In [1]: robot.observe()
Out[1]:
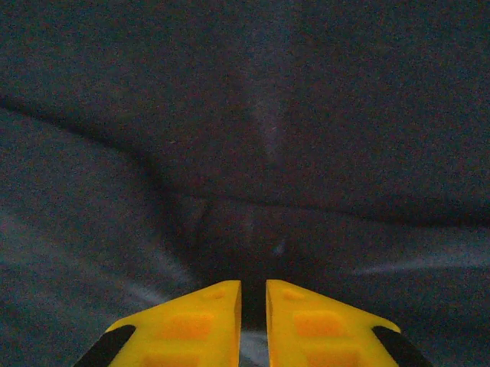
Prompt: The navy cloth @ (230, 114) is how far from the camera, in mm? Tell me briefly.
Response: The depth of the navy cloth @ (230, 114) is 87 mm.

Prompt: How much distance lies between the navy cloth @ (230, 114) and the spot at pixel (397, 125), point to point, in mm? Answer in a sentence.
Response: The navy cloth @ (230, 114) and the spot at pixel (397, 125) are 47 mm apart.

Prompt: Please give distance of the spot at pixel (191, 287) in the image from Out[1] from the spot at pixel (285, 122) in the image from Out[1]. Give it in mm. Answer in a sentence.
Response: A string stretched from the spot at pixel (191, 287) in the image from Out[1] to the spot at pixel (285, 122) in the image from Out[1] would measure 64 mm.

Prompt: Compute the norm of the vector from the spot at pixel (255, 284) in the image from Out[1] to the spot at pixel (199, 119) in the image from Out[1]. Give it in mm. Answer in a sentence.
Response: The real-world distance between the spot at pixel (255, 284) in the image from Out[1] and the spot at pixel (199, 119) in the image from Out[1] is approximately 57 mm.

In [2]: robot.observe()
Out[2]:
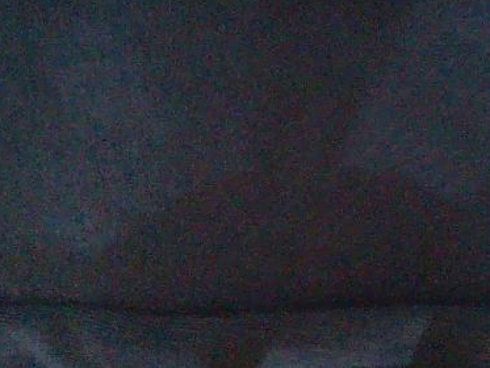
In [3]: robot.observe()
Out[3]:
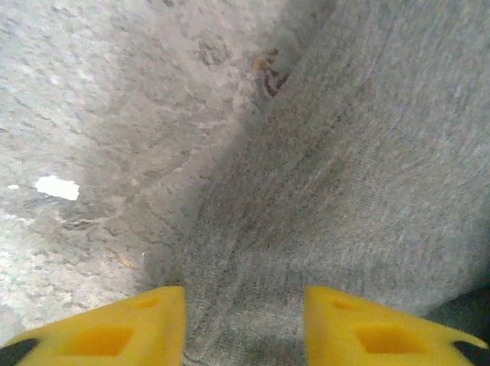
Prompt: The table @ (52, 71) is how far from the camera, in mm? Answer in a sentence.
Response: Along the camera's viewing axis, the table @ (52, 71) is 82 mm out.

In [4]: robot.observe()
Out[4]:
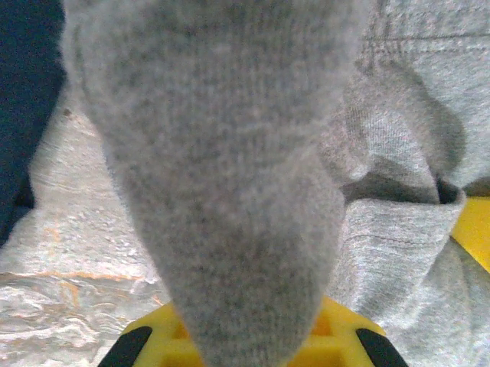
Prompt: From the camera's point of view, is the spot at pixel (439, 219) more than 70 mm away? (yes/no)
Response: Yes.

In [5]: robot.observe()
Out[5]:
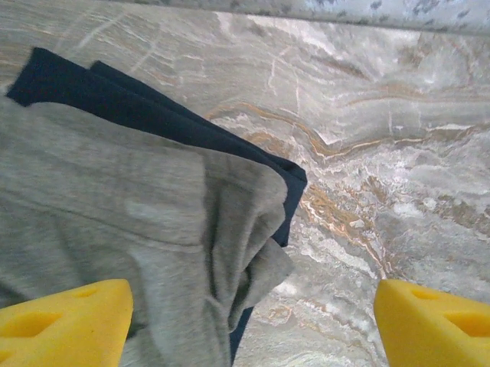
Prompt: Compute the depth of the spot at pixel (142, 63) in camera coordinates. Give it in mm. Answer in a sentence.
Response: Seen from the camera, the spot at pixel (142, 63) lies at a depth of 250 mm.

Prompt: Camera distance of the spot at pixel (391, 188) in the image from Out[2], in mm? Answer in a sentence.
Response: As far as I can tell, the spot at pixel (391, 188) in the image from Out[2] is 87 mm from the camera.

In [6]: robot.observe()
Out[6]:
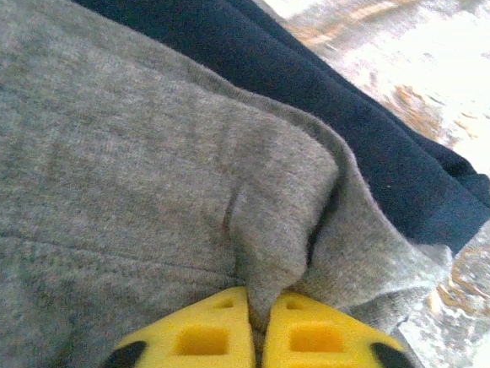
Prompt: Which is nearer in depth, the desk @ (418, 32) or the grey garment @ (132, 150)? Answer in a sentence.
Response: In the depth comparison of the desk @ (418, 32) and the grey garment @ (132, 150), the closer one is the grey garment.

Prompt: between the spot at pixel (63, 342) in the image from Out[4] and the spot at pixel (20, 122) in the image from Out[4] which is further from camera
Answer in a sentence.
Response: As for the spot at pixel (63, 342) in the image from Out[4] and the spot at pixel (20, 122) in the image from Out[4], the farther away is the spot at pixel (63, 342) in the image from Out[4].

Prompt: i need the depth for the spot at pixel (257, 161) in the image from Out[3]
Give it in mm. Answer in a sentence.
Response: Looking through the camera, the spot at pixel (257, 161) in the image from Out[3] is about 101 mm away.

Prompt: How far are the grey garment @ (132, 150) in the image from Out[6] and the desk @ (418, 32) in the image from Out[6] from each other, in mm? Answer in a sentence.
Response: In the real scene, the grey garment @ (132, 150) in the image from Out[6] and the desk @ (418, 32) in the image from Out[6] are separated by 128 mm, point to point.

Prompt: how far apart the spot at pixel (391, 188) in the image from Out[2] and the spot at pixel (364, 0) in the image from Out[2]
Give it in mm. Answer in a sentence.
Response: The segment joining the spot at pixel (391, 188) in the image from Out[2] and the spot at pixel (364, 0) in the image from Out[2] has a length of 30 mm.

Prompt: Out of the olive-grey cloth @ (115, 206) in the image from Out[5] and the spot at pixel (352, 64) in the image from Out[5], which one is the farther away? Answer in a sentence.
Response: Given the olive-grey cloth @ (115, 206) in the image from Out[5] and the spot at pixel (352, 64) in the image from Out[5], the farther one from the lens is the spot at pixel (352, 64) in the image from Out[5].

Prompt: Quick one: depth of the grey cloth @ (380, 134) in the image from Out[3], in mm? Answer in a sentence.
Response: The grey cloth @ (380, 134) in the image from Out[3] sits 103 mm from the camera.

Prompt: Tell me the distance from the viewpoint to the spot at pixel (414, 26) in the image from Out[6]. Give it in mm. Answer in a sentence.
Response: Looking through the camera, the spot at pixel (414, 26) in the image from Out[6] is about 138 mm away.

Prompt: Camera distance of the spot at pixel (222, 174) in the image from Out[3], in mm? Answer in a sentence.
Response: The depth of the spot at pixel (222, 174) in the image from Out[3] is 101 mm.

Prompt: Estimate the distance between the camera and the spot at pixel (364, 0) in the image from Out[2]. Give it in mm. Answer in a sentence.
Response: The camera sees the spot at pixel (364, 0) in the image from Out[2] at a depth of 82 mm.

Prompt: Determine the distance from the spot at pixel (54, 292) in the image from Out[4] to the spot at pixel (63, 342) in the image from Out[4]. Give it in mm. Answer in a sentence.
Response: The straight-line distance between the spot at pixel (54, 292) in the image from Out[4] and the spot at pixel (63, 342) in the image from Out[4] is 38 mm.

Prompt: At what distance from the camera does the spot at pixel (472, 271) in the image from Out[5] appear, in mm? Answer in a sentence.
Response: The distance between the lens and the spot at pixel (472, 271) in the image from Out[5] is 331 mm.

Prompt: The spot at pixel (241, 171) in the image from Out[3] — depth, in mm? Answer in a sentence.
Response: In camera coordinates, the spot at pixel (241, 171) in the image from Out[3] has a depth of 102 mm.

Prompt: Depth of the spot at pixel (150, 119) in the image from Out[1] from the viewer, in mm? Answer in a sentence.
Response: The camera sees the spot at pixel (150, 119) in the image from Out[1] at a depth of 90 mm.

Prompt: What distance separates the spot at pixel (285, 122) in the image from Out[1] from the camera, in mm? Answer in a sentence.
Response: Looking through the camera, the spot at pixel (285, 122) in the image from Out[1] is about 85 mm away.

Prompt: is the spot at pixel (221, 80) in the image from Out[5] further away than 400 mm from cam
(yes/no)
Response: No.

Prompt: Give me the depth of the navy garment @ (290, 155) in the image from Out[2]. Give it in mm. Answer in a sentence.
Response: The navy garment @ (290, 155) in the image from Out[2] lies at roughly 89 mm from the camera.

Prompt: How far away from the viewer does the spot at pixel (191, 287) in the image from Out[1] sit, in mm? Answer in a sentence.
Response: The image puts the spot at pixel (191, 287) in the image from Out[1] at a depth of 103 mm.

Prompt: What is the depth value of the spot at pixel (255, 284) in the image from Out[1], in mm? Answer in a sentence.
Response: The spot at pixel (255, 284) in the image from Out[1] appears at a camera distance of 101 mm.

